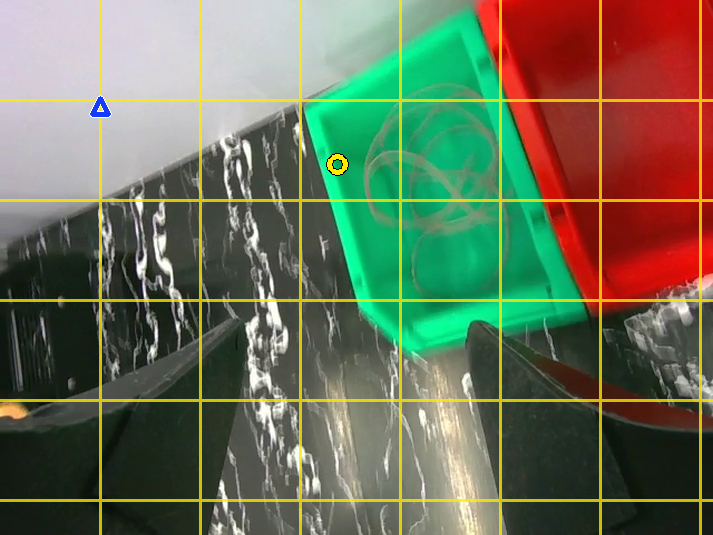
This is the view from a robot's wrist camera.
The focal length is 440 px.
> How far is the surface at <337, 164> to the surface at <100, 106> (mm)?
My estimate is 193 mm.
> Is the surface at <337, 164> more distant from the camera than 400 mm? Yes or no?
No
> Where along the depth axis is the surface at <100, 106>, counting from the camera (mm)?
Looks like 326 mm.
